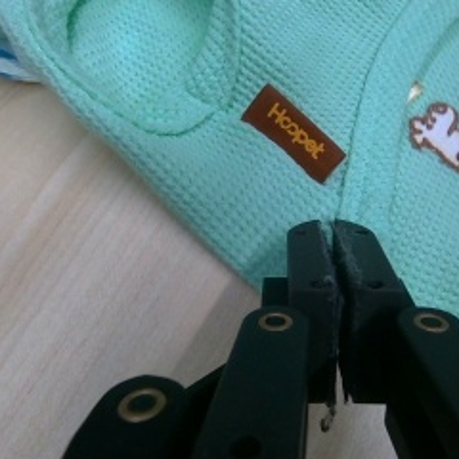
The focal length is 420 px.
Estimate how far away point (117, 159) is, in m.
0.12
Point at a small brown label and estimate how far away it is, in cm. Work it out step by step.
Pixel: (272, 113)
Edge pixels: (254, 101), (334, 167)
Span in the image = sqrt((334 - 254)^2 + (167 - 101)^2) = 104 px
Real span ≈ 2.8 cm
Distance from the camera = focal length * real span / span in the image = 420 * 2.8 / 104 = 11.3 cm
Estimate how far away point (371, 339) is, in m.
0.08
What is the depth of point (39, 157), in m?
0.12
